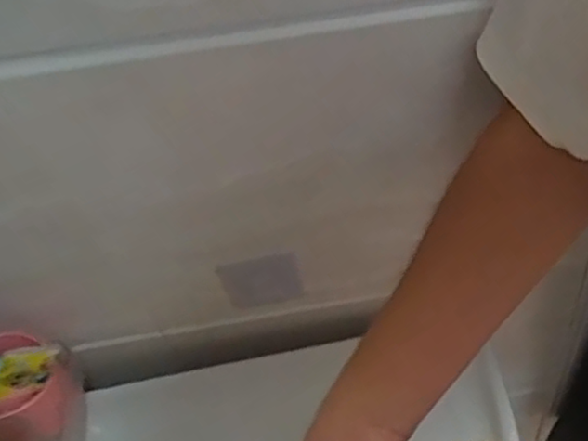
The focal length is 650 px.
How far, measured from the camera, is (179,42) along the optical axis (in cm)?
42.3

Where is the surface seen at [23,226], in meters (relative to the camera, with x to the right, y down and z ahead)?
(-0.201, 0.008, 0.552)

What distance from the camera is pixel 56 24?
418mm

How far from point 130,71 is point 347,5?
0.139m

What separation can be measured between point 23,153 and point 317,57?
21.7 cm

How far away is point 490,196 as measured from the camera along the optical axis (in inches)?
15.75

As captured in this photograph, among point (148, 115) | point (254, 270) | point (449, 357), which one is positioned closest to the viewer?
point (449, 357)

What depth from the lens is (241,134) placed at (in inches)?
19.02

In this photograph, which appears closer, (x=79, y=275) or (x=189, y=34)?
(x=189, y=34)

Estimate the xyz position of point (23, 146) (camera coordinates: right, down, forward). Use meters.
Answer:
(-0.177, -0.047, 0.493)

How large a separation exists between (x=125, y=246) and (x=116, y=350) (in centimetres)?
14.3

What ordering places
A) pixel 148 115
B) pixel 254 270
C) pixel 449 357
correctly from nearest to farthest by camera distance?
pixel 449 357
pixel 148 115
pixel 254 270

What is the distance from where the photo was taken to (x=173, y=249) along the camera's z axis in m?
0.574

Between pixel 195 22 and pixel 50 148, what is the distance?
0.151 meters

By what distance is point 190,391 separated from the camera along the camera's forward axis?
633mm

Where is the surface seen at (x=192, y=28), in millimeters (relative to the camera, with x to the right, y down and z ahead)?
(-55, -111, 418)

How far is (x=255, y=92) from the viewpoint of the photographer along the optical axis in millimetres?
455

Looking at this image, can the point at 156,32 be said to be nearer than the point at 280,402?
Yes

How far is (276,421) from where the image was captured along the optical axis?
2.043 ft

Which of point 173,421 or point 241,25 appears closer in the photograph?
point 241,25

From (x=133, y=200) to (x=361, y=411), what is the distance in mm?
249

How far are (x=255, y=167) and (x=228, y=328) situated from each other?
0.205 metres

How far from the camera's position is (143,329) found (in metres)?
0.648
